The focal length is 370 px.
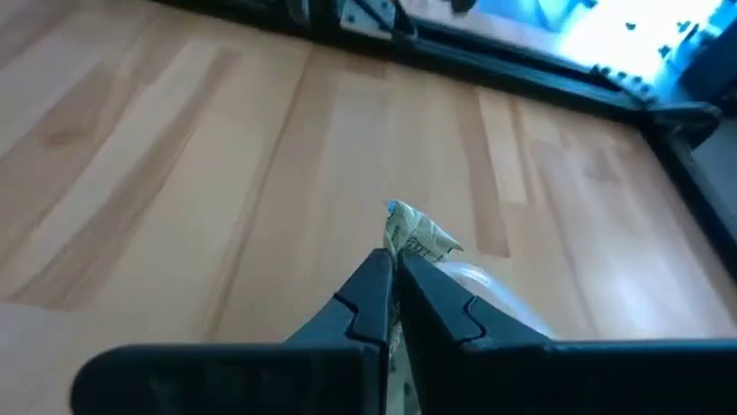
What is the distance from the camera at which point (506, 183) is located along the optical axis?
0.29 metres

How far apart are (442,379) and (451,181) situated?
0.22 metres

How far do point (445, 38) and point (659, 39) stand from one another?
3613mm

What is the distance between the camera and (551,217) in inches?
10.92

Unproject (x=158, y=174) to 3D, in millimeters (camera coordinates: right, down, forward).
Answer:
(-123, -19, 222)

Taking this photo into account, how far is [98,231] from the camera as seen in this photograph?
0.627ft

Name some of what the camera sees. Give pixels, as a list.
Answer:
- Stevia packet [416, 241]

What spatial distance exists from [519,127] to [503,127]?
0.062ft

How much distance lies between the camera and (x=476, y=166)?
29.4 centimetres

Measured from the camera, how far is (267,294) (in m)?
0.19

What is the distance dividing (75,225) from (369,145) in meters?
0.18

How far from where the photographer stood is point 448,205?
26.0cm

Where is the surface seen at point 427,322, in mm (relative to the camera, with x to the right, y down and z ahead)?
(13, 24, 77)

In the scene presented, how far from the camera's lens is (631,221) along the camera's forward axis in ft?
0.97

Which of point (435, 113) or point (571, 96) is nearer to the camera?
point (435, 113)

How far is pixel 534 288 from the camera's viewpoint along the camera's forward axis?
23.2cm

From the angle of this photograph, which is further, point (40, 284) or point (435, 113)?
point (435, 113)
